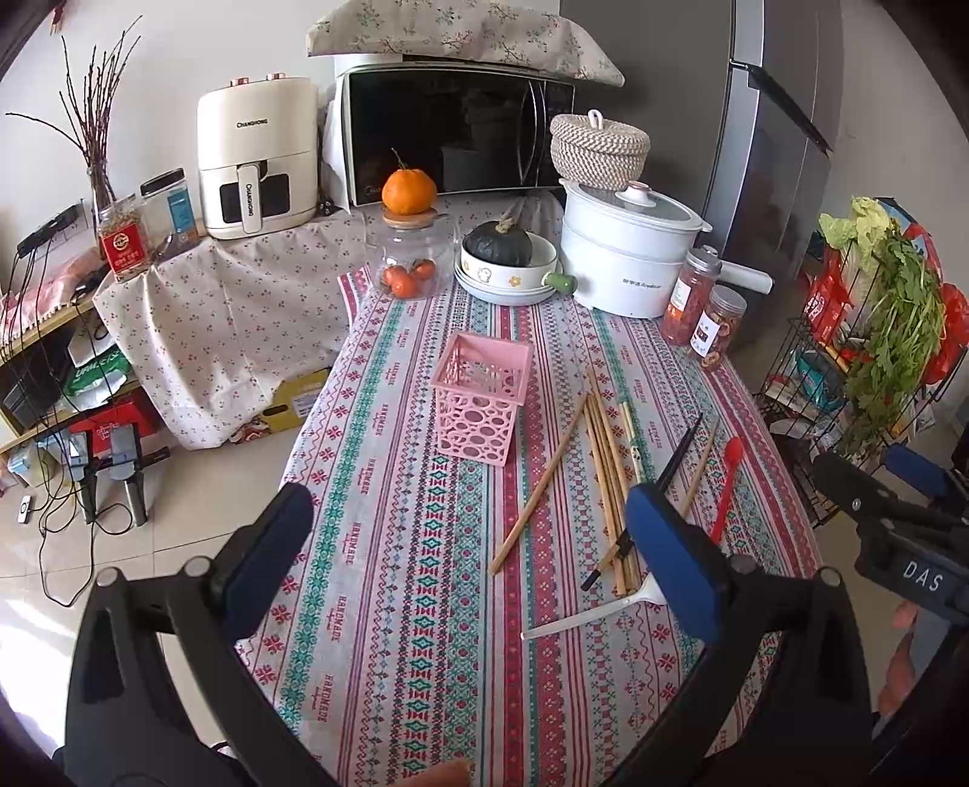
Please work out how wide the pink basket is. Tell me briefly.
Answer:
Probably around 6.9 cm.
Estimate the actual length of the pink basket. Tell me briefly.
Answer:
Maybe 11.8 cm.
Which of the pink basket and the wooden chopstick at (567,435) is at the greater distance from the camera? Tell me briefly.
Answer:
the wooden chopstick
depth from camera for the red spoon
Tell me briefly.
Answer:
I'd say 35.7 cm.
